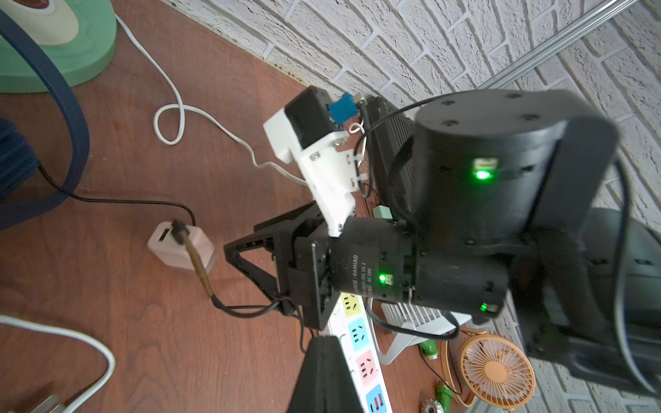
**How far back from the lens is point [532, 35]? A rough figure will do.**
Roughly 55cm.

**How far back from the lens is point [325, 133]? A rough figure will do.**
Roughly 13cm.

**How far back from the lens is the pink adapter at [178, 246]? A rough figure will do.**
Roughly 21cm.

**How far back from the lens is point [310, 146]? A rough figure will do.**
Roughly 14cm.

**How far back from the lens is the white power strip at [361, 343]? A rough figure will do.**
Roughly 33cm.

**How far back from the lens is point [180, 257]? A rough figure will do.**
Roughly 21cm.

